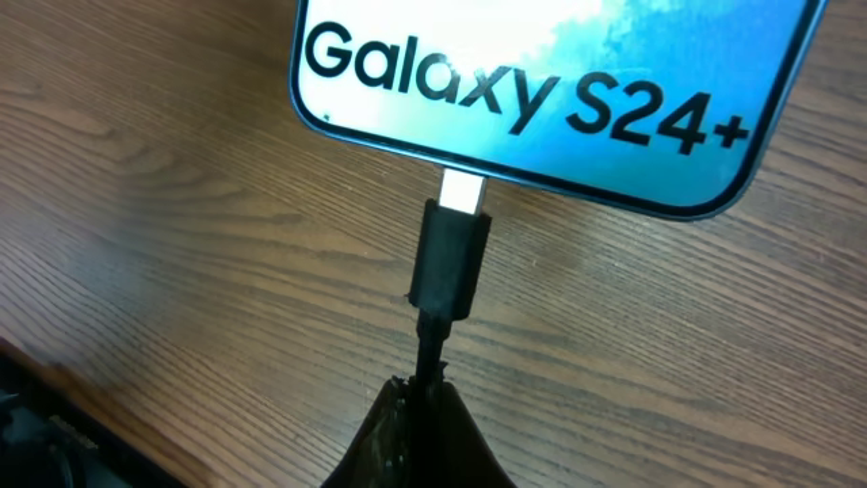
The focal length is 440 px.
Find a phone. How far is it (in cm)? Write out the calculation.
Position in the image: (603, 100)
Opposite edges: (297, 109), (780, 109)
Apparent span = 780 - 297 = 483 px
True span ≈ 7.3 cm
Distance from the camera = focal length · true span / apparent span = 440 · 7.3 / 483 = 6.7 cm
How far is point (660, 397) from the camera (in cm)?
22.4
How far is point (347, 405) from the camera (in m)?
0.270
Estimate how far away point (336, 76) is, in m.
0.074
